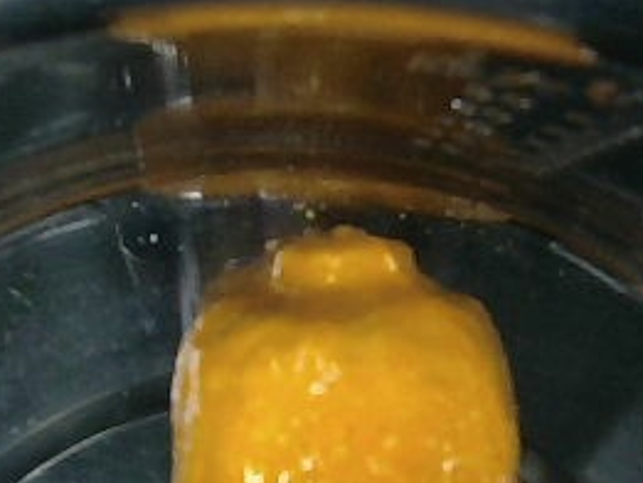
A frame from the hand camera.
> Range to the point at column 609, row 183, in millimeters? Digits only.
156
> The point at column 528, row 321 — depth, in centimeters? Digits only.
18.0
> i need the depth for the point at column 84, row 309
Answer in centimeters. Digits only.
17.5
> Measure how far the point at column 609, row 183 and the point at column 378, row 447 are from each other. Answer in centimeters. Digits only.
5.5
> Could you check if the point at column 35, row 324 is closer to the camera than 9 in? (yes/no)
Yes.
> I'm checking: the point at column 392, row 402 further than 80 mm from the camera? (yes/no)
Yes.
